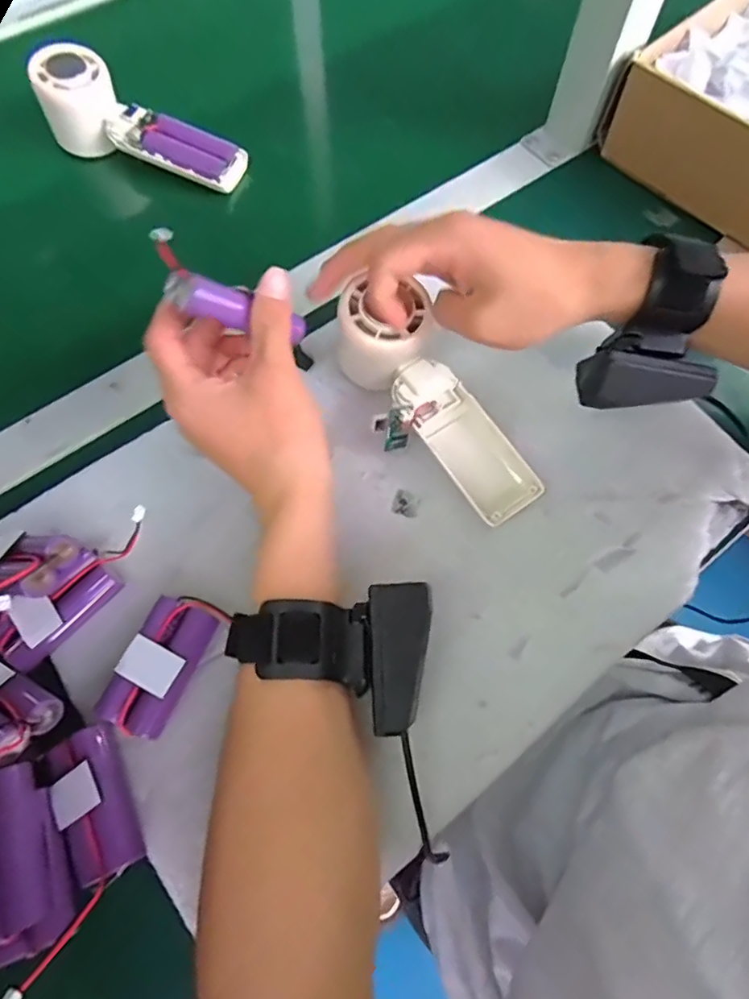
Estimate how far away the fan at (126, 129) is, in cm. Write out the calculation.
Edges: (29, 58), (233, 191)
True size ≈ 19.7 cm
Size in pixels = √((233 − 29)² + (191 − 58)²) = 244 px
Focal length ≈ 560 px
Distance from the camera = focal length × true size ÷ size in pixels = 560 × 19.7 ÷ 244 = 45.2 cm
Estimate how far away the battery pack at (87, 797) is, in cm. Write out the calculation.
Edges: (74, 733), (114, 876)
True size ≈ 7.2 cm
Size in pixels = √((114 − 74)² + (876 − 733)²) = 148 px
Distance from the camera = focal length × true size ÷ size in pixels = 560 × 7.2 ÷ 148 = 27.2 cm
